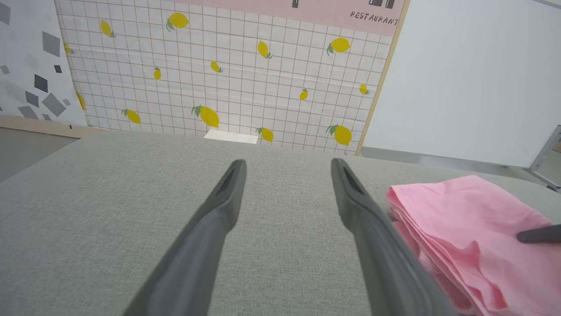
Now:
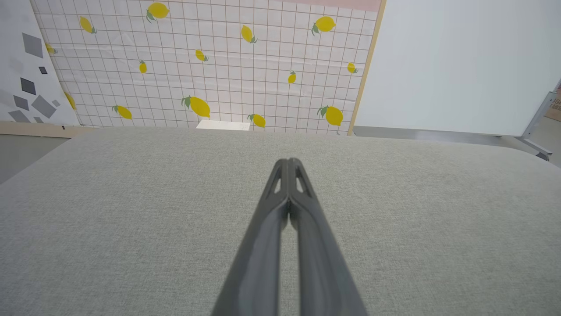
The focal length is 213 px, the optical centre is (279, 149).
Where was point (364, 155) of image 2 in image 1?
[381, 178]
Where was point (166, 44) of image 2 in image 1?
[182, 54]
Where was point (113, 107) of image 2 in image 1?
[122, 110]
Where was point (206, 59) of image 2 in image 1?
[220, 70]
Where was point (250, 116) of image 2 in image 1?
[258, 130]
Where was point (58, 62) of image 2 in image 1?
[74, 63]
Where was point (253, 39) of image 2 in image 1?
[269, 55]
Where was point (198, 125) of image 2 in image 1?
[206, 135]
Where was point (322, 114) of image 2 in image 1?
[331, 132]
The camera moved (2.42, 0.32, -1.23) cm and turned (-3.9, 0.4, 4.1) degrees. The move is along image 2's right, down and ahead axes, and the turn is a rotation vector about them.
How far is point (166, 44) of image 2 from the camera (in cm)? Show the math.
In image 1: (182, 54)
Lens distortion: small
Corrected for the turn = (182, 54) rotated by (3.9, -0.4, -4.1) degrees = (170, 43)
Disparity in x = 170 - 166 = 4 px, too small to triangulate
Depth by eye ≈ 78.2 cm
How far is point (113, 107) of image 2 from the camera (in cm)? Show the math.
In image 1: (122, 110)
Lens distortion: small
Corrected for the turn = (122, 110) rotated by (3.9, -0.4, -4.1) degrees = (115, 106)
Disparity in x = 115 - 113 = 2 px, too small to triangulate
Depth by eye ≈ 91.7 cm
